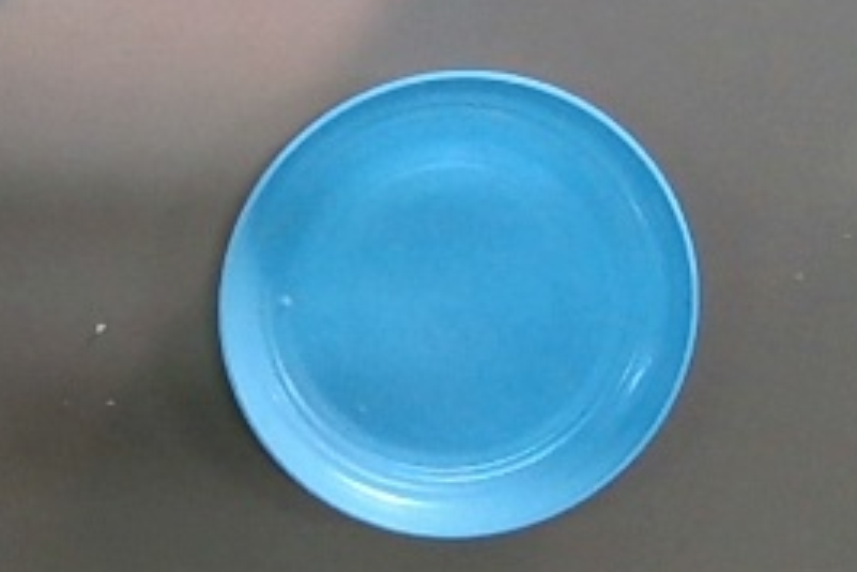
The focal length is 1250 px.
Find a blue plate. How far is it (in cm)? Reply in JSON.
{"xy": [460, 277], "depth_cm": 53.2}
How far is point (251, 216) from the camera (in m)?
0.513
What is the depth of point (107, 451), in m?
0.548
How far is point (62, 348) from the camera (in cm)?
53.9
